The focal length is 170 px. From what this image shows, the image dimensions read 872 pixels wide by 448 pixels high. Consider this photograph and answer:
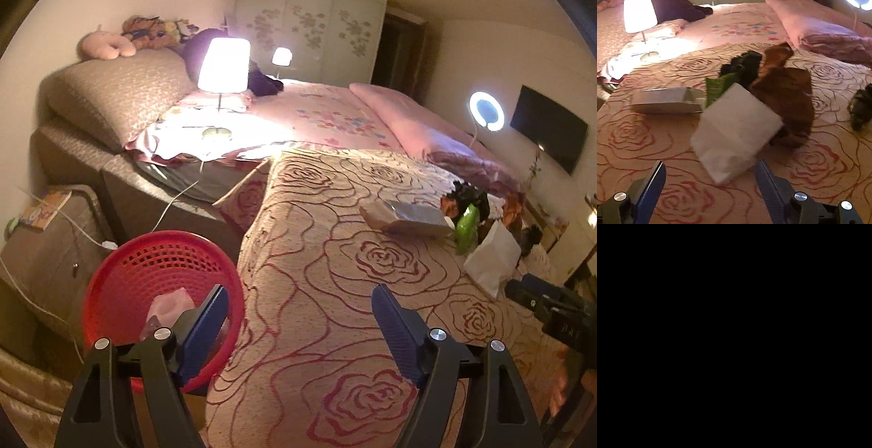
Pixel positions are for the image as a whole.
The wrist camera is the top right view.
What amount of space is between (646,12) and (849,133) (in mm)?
858

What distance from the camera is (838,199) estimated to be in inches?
5.06

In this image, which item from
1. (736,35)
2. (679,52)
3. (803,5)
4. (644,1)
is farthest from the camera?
(803,5)

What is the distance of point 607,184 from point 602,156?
0.048 meters

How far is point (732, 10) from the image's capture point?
1.551m

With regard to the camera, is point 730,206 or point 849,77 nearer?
point 730,206

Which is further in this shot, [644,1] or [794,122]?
[644,1]

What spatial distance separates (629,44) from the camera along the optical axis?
3.144 ft

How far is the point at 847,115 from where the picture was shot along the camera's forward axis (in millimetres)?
210

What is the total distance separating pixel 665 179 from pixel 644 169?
83mm

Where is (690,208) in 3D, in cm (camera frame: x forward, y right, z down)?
(13.2, -3.8, 8.8)

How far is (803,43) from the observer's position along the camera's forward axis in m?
0.622

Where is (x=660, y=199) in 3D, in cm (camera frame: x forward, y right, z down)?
(13.7, -7.0, 8.4)

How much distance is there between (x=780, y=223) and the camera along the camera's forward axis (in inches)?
2.61

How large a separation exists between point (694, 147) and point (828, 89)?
228mm

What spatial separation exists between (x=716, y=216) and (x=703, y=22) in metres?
1.409

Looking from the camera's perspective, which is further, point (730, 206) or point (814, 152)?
point (814, 152)

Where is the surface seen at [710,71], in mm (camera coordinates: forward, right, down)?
(300, -42, -73)

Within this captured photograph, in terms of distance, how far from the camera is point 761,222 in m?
0.122

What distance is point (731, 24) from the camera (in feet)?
3.516

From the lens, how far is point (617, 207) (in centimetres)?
5.4

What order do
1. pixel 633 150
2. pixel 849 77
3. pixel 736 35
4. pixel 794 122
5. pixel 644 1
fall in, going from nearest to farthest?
pixel 794 122
pixel 633 150
pixel 849 77
pixel 644 1
pixel 736 35

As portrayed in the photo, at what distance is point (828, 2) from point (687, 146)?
151.79 inches
